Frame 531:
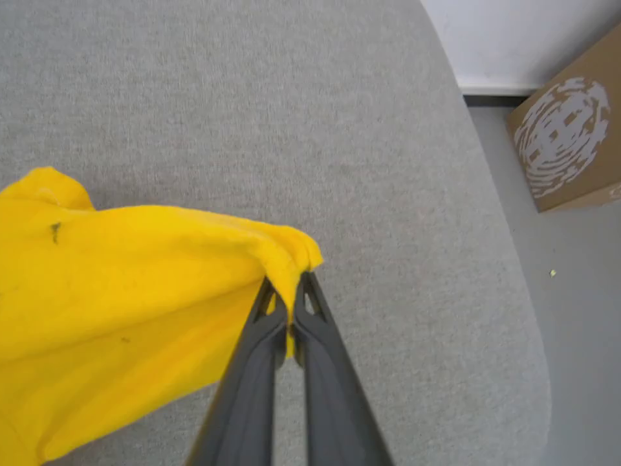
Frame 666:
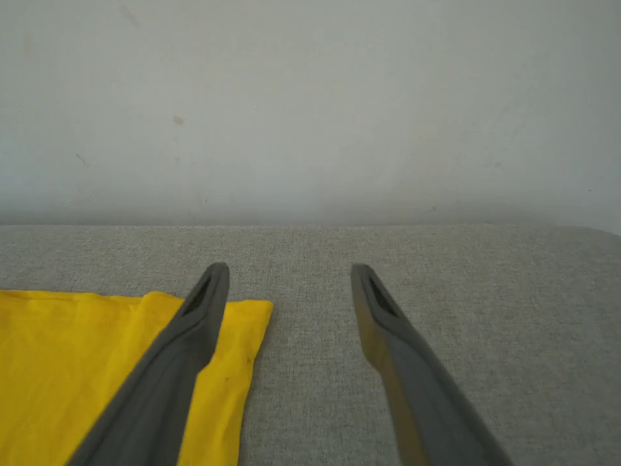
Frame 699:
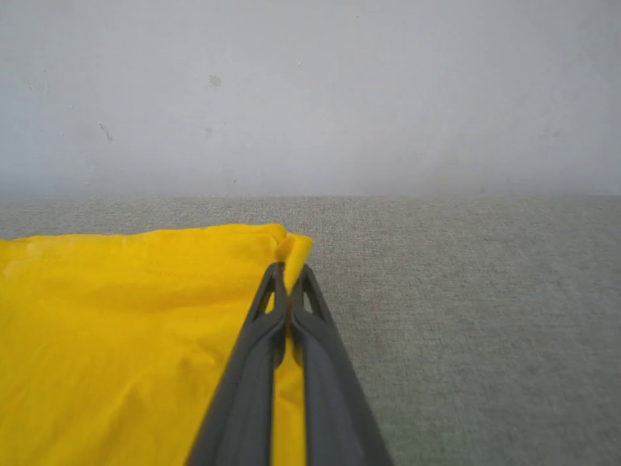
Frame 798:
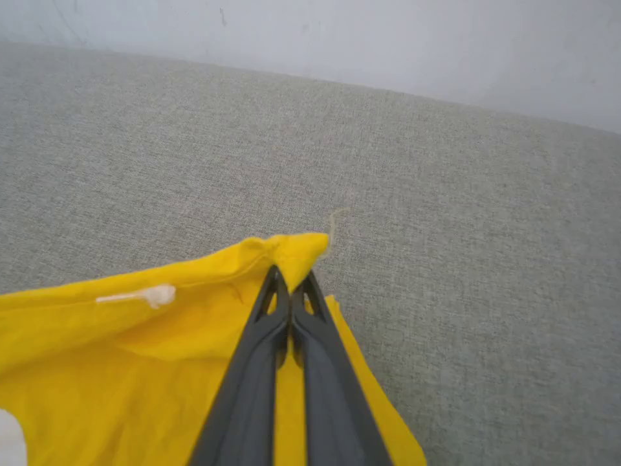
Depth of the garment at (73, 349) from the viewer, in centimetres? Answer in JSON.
{"answer_cm": 13.6}

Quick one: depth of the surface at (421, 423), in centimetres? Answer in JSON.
{"answer_cm": 13.6}

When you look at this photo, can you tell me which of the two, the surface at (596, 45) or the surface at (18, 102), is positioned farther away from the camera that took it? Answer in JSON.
{"answer": "surface at (596, 45)"}

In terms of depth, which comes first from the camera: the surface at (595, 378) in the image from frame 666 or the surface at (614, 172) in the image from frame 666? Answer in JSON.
{"answer": "surface at (595, 378) in the image from frame 666"}

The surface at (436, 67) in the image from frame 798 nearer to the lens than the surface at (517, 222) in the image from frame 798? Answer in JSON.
{"answer": false}

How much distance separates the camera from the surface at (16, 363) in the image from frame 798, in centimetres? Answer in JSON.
{"answer_cm": 12.8}

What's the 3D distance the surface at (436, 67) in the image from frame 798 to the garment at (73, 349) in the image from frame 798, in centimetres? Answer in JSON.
{"answer_cm": 43.7}

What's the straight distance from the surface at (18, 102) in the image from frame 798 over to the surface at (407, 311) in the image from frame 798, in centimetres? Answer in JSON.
{"answer_cm": 33.9}

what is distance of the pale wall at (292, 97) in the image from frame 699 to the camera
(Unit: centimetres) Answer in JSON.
{"answer_cm": 27.5}

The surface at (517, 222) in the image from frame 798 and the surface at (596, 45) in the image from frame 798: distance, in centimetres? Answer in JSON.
{"answer_cm": 27.8}

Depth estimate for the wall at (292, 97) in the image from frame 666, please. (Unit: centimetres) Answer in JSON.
{"answer_cm": 26.3}

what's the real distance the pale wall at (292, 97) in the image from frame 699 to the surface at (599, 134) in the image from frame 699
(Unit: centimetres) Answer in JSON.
{"answer_cm": 27.8}

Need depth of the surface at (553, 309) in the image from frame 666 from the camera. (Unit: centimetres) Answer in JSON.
{"answer_cm": 24.8}

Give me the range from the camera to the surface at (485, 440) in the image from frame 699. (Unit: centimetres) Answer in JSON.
{"answer_cm": 14.1}

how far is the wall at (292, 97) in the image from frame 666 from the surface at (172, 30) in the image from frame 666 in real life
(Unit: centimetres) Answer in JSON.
{"answer_cm": 10.1}

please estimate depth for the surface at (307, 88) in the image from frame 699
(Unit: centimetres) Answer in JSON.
{"answer_cm": 26.9}

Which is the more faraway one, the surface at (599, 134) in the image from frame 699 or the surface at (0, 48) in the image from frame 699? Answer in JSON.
{"answer": "surface at (599, 134) in the image from frame 699"}

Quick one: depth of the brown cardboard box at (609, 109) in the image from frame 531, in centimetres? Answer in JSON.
{"answer_cm": 55.9}

